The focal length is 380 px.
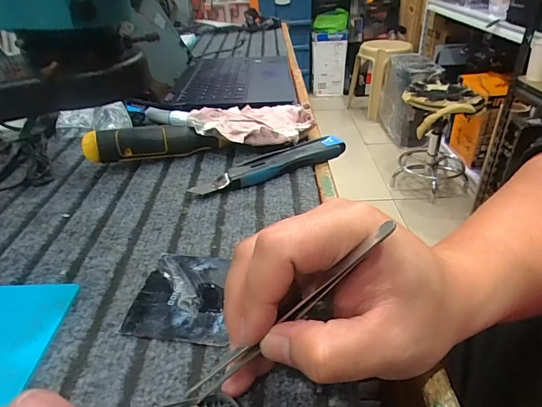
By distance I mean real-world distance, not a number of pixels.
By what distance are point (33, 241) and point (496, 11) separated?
1978 mm

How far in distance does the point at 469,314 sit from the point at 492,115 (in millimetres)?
1864

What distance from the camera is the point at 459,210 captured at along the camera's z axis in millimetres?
1696

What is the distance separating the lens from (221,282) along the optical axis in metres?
0.28

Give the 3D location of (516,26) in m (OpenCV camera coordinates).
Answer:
(0.943, -0.679, 1.463)

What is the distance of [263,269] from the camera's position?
0.537ft

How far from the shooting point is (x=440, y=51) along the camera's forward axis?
8.007ft

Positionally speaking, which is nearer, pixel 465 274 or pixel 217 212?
pixel 465 274

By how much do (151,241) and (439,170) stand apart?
1815 millimetres

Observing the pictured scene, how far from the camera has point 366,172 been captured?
202.7 cm

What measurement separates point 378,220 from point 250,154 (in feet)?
0.96

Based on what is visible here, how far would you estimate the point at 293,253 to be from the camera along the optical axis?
0.16m

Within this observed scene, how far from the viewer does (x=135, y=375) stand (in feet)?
0.72

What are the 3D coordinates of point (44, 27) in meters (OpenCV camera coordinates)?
(-0.137, -0.106, 0.236)

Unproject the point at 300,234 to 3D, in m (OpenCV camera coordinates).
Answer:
(0.013, 0.013, 0.165)

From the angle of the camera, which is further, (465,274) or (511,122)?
(511,122)

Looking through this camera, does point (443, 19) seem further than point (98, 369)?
Yes

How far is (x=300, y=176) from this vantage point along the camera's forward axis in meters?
0.41

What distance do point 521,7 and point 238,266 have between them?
5.518ft

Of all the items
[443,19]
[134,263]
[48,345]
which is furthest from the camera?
[443,19]

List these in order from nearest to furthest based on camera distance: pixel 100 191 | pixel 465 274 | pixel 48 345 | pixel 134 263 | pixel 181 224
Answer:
1. pixel 465 274
2. pixel 48 345
3. pixel 134 263
4. pixel 181 224
5. pixel 100 191

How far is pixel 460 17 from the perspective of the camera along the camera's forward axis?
6.402 ft

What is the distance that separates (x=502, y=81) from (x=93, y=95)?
2.02 meters
